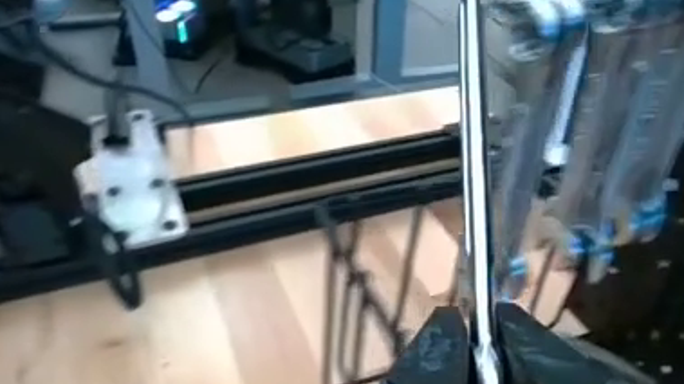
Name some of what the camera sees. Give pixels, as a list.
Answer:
- polished steel wrench [470,134]

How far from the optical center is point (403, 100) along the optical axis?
0.63 meters

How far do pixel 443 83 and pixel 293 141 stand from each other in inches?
70.76

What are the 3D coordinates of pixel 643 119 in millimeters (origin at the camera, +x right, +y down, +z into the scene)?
(103, -25, 191)

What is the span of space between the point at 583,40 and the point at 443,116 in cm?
43.6

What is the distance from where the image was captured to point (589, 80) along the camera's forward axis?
0.17 m

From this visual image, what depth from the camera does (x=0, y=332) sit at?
37.2 cm

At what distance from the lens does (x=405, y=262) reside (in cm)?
41.2

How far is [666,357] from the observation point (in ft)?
0.84

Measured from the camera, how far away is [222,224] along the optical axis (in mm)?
425

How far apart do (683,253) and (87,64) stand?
2483 mm

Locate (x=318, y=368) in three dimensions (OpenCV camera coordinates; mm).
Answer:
(-13, 105, 343)

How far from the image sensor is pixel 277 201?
0.44 meters

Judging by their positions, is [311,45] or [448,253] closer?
[448,253]

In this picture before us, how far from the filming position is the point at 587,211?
8.24 inches

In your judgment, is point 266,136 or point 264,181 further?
point 266,136

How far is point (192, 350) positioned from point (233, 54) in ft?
7.53

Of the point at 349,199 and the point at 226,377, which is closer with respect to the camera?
the point at 226,377
